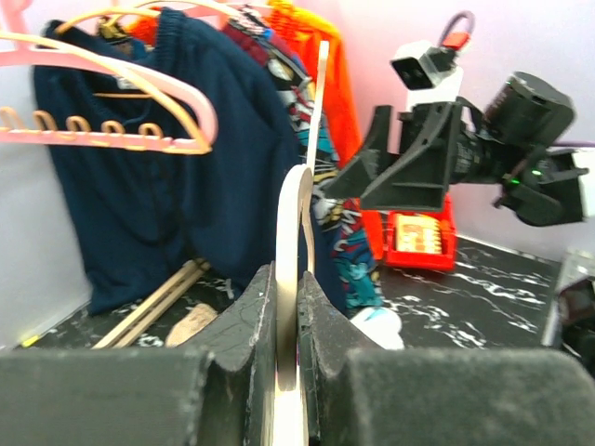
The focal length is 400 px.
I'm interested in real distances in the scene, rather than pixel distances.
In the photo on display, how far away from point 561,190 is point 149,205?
587mm

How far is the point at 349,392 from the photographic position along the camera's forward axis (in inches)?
1.38

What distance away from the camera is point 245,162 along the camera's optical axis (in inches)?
21.76

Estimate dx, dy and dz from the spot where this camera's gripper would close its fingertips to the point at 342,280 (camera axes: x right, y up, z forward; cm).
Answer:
(8.2, -8.0, 54.7)

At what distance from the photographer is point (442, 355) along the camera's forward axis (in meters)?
0.033

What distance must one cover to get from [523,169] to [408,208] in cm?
15.3

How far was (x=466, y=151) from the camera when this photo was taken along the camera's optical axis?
0.402m

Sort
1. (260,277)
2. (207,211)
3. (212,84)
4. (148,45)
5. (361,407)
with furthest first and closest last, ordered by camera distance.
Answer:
(207,211)
(148,45)
(212,84)
(260,277)
(361,407)

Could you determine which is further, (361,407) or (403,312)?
(403,312)

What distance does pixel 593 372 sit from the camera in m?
0.528

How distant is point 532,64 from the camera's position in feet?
2.154

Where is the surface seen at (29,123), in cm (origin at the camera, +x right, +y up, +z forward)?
(-42.2, 15.7, 62.2)

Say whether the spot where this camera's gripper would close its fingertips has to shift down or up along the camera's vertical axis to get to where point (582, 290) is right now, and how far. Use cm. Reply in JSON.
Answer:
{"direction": "down", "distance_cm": 6.9}

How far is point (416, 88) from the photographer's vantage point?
41.7 centimetres

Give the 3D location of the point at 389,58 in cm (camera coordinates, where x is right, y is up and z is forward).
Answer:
(17.7, 31.8, 77.8)

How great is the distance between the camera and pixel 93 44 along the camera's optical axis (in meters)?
0.534

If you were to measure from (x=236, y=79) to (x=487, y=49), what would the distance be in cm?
45.1

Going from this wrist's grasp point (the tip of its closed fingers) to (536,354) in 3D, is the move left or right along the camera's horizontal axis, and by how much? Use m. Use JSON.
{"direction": "right", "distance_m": 0.024}

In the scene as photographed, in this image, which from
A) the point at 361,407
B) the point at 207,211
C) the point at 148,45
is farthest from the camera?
the point at 207,211

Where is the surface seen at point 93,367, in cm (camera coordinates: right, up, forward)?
(-1.7, -1.2, 3.2)

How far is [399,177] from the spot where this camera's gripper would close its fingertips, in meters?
0.239

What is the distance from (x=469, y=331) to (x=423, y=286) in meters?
0.115

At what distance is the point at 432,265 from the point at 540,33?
413 mm

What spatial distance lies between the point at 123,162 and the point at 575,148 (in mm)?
612

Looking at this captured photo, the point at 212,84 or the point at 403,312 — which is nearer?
the point at 212,84

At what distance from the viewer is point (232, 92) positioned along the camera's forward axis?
502 millimetres

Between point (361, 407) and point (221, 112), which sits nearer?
point (361, 407)
